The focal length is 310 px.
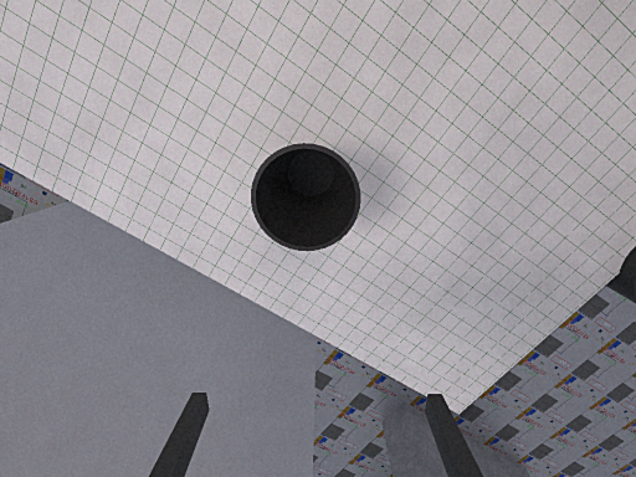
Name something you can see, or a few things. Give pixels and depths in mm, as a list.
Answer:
- cup [306,196]: 287 mm

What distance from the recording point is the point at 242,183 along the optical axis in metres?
0.291

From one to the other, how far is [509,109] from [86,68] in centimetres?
35.7

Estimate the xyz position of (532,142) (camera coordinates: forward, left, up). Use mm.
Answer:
(276, -189, 85)

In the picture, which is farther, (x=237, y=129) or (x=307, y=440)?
(x=307, y=440)

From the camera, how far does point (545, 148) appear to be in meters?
0.277

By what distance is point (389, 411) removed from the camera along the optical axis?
1674 mm

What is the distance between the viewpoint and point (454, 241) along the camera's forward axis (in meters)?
0.310

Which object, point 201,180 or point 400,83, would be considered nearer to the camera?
point 400,83

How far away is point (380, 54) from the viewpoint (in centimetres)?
25.2

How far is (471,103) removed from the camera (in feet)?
0.869

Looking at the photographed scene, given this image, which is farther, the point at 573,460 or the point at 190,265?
the point at 573,460

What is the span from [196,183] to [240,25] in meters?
0.135

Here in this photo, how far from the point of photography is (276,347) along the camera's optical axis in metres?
0.856

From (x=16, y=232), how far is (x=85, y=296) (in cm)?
21.6

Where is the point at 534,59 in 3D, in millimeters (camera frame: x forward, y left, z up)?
(253, -175, 145)

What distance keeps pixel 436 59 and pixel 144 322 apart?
714 millimetres

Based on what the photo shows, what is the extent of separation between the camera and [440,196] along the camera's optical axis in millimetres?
294
